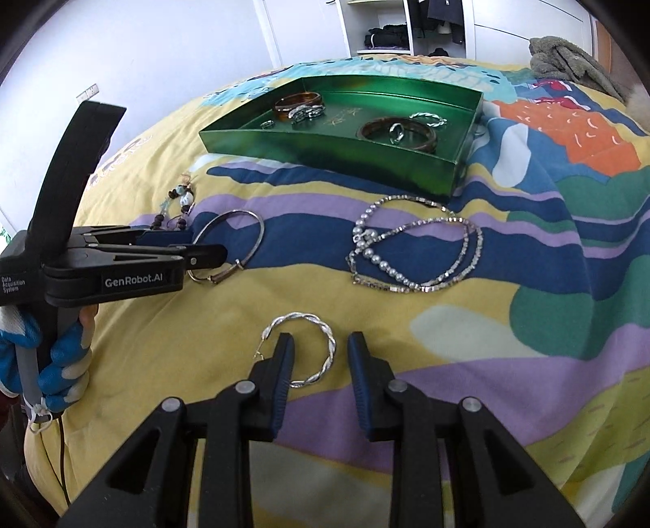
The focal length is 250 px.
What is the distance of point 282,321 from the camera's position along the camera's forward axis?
4.85 inches

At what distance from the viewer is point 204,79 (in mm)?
1442

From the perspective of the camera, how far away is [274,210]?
17.7cm

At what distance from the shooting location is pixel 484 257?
110mm

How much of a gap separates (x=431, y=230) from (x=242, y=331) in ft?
0.394

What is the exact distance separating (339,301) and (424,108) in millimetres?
279

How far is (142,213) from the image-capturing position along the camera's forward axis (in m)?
0.239

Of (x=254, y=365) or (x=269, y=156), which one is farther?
(x=269, y=156)

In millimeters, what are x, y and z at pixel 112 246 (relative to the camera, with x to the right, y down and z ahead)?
(-126, -16, 110)

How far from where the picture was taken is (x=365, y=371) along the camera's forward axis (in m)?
0.086

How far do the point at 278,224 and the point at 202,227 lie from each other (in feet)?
0.237

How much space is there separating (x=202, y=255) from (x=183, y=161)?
230mm

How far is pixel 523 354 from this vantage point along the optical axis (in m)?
0.079

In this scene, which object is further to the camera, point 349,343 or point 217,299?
point 217,299

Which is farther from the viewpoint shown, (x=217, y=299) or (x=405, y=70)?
(x=405, y=70)

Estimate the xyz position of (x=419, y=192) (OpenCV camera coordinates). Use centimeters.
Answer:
(6.6, -5.5, 15.4)

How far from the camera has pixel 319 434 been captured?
85 mm
